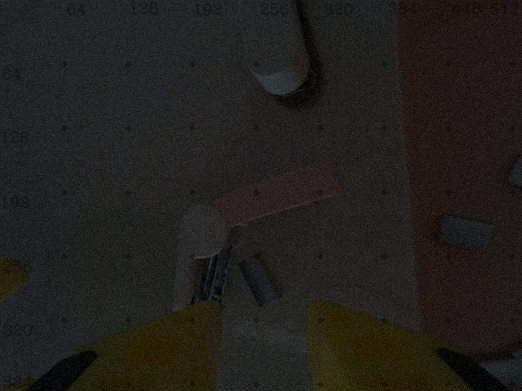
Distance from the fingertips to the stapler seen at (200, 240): 7.2 cm.
